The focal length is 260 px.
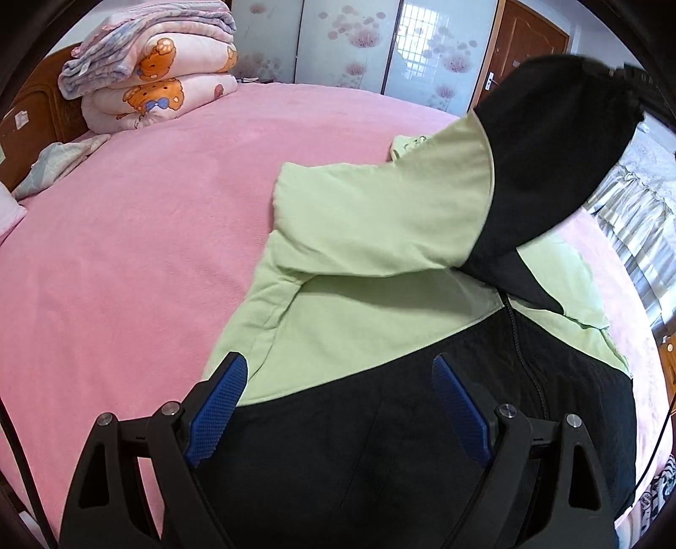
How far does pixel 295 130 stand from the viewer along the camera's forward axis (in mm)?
534

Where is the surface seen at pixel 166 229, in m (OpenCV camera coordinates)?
(-0.208, -0.069, 0.264)

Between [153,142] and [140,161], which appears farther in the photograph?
[153,142]

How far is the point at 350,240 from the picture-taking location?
0.830ft

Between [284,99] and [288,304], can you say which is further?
[284,99]

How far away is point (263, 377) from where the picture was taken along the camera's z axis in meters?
0.173

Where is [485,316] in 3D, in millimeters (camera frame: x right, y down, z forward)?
(153, 31, 235)

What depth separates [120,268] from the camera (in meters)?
0.215

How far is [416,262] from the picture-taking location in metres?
0.219

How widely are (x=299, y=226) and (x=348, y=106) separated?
0.819 m

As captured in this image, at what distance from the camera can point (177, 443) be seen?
0.053 m

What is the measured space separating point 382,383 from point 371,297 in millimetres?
79

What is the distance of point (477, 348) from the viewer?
20.8 cm

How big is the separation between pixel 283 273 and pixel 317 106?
0.813 m

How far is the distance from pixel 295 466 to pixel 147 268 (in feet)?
0.772

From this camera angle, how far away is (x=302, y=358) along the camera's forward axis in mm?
188

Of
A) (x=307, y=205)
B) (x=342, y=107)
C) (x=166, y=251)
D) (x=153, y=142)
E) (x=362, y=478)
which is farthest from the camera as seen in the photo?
(x=342, y=107)

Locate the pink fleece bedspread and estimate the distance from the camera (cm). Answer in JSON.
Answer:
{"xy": [127, 253], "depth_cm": 23.0}
